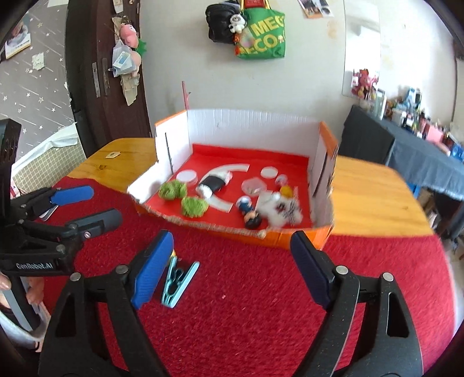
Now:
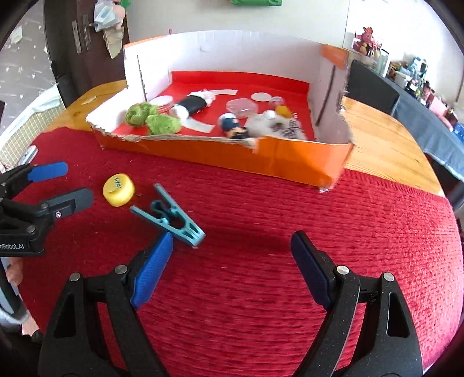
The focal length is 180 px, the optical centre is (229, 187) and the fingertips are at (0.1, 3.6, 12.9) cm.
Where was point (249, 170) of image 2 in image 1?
[260, 244]
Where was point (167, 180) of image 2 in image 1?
[199, 250]
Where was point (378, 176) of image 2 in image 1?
[361, 235]
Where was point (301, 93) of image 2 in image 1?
[302, 165]
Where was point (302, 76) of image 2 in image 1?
[303, 150]
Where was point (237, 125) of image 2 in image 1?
[251, 209]
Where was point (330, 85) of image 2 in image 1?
[323, 168]
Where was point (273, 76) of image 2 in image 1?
[279, 151]
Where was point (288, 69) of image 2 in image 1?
[291, 144]
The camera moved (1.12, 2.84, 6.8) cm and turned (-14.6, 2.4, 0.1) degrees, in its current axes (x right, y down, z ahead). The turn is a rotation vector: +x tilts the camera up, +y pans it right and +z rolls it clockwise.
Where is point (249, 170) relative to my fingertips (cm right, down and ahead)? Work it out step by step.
Match in image 1: (260, 244)
Lens distortion: too large to triangulate
Estimated depth ~ 15.1 cm
Right of the camera = (x - centre x) * depth / focal length = (249 - 229) * 15.1 / 180 = 1.7 cm
Down from the camera = (y - centre y) * depth / focal length = (170 - 187) * 15.1 / 180 = -1.4 cm
From the fingertips = (right, down, depth) - fingertips = (1.7, -1.4, 15.1) - (0.1, 3.6, 12.9) = (1.6, -5.0, 2.2) cm
Is that point where the fingertips would close? no
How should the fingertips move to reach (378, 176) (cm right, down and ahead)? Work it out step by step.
Match in image 1: (361, 235)
Lens distortion: too large to triangulate
Estimated depth ~ 16.7 cm
Right of the camera ~ 18.6 cm
Down from the camera ~ -1.4 cm
From the fingertips = (right, down, depth) - fingertips = (18.6, -1.4, 16.7) - (0.1, 3.6, 12.9) = (18.5, -5.0, 3.8) cm
Is that point where the fingertips would close? no
